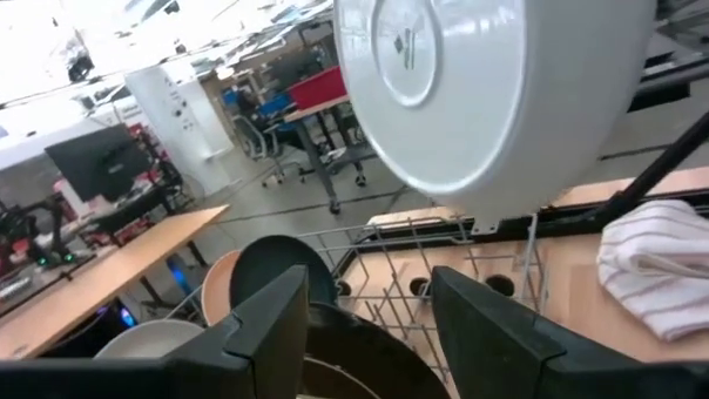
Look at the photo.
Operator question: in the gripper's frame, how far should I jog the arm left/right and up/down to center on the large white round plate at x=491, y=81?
right by 6.4 centimetres and up by 5.3 centimetres

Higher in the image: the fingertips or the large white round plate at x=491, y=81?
the large white round plate at x=491, y=81

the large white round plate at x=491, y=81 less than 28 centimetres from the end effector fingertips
yes

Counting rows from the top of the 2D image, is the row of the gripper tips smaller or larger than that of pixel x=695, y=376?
smaller

